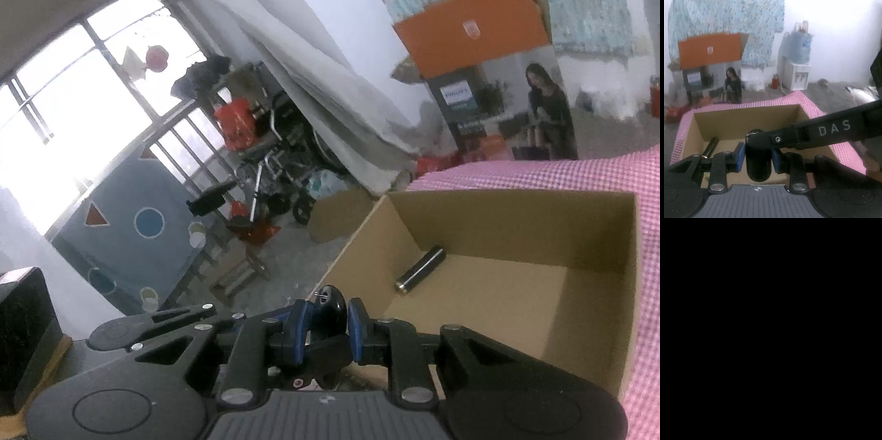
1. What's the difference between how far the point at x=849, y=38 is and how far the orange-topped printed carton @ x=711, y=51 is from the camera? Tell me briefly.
Close to 38.6 inches.
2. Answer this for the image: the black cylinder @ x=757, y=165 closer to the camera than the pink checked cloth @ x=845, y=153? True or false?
true
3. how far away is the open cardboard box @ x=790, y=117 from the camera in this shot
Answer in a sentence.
It's about 16.2 inches away.
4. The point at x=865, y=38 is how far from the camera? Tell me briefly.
Approximately 72.4 inches.
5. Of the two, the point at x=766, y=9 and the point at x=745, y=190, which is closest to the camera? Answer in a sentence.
That's the point at x=745, y=190.
